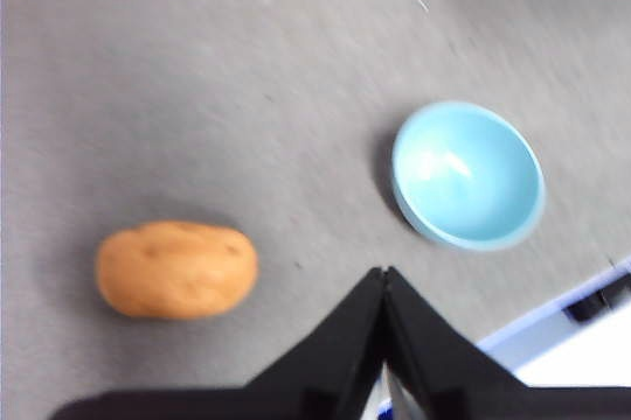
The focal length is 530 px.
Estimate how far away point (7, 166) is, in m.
0.36
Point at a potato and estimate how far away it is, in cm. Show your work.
Pixel: (177, 268)
Opposite edges: (177, 221), (177, 319)
Size in pixels = 319 - 221 = 98 px
Physical size: about 5.9 cm
Distance = focal length * physical size / size in pixels = 530 * 5.9 / 98 = 31.9 cm
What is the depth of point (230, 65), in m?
0.44
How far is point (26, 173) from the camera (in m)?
0.37
